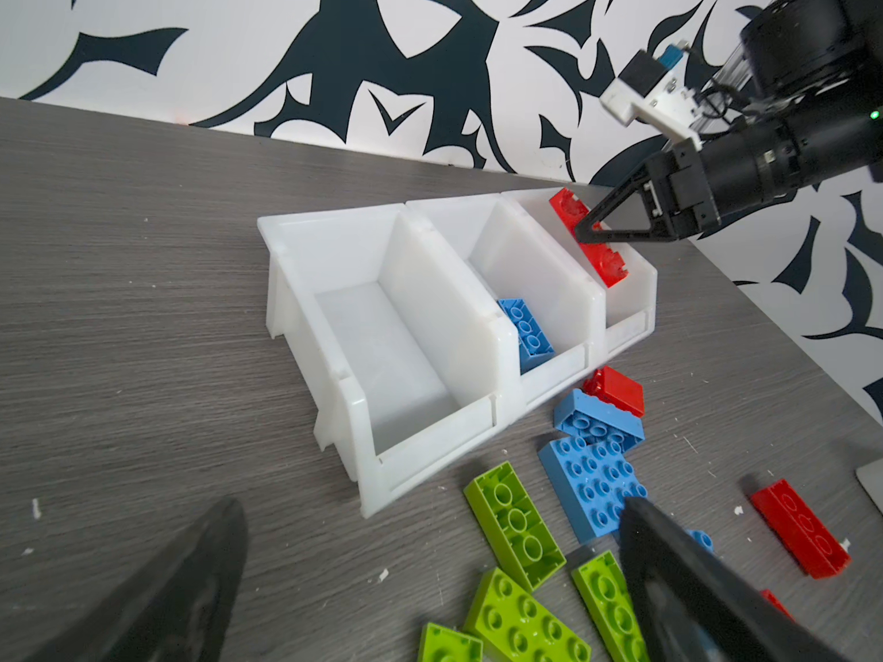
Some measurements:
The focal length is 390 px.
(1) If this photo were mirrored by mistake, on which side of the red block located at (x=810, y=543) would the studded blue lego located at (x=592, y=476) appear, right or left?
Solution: Right.
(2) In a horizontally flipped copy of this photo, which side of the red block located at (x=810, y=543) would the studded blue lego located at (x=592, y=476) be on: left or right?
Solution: Right.
